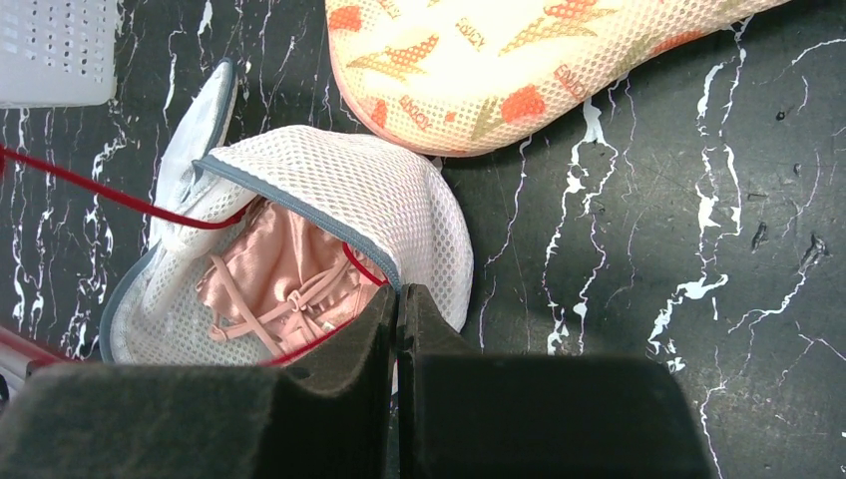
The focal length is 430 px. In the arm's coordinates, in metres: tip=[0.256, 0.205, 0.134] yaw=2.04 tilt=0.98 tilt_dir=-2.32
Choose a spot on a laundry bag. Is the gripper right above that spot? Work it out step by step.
Laundry bag: at (462, 72)
Where the gripper would land: (498, 276)
Gap right in the image ≈ -0.001 m
Gap up in the image ≈ 0.102 m
Image right, in the arm's axes = (cos(yaw), sin(yaw)) = (cos(2.04), sin(2.04)) = (-0.452, 0.892)
Image up, in the arm's axes = (-sin(yaw), cos(yaw)) = (-0.892, -0.452)
Move = gap right × image right + gap up × image up = -0.001 × (-0.452, 0.892) + 0.102 × (-0.892, -0.452) = (-0.091, -0.047) m
Target = tip + move = (0.256, 0.205) + (-0.091, -0.047) = (0.165, 0.158) m
Length of the move = √((-0.091)² + (-0.047)²) = 0.102 m
Lined up (within 0.02 m)? 0.102 ≥ 0.02, so no
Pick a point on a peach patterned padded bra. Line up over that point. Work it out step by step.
Peach patterned padded bra: at (286, 288)
Where the gripper would land: (498, 276)
Gap right in the image ≈ -0.102 m
Gap up in the image ≈ -0.007 m
Image right, in the arm's axes = (cos(yaw), sin(yaw)) = (cos(2.04), sin(2.04)) = (-0.452, 0.892)
Image up, in the arm's axes = (-sin(yaw), cos(yaw)) = (-0.892, -0.452)
Move = gap right × image right + gap up × image up = -0.102 × (-0.452, 0.892) + (-0.007) × (-0.892, -0.452) = (0.052, -0.088) m
Target = tip + move = (0.256, 0.205) + (0.052, -0.088) = (0.308, 0.117) m
Length of the move = √(0.052² + (-0.088)²) = 0.102 m
Lined up already (within 0.02 m)? 0.102 ≥ 0.02, so no
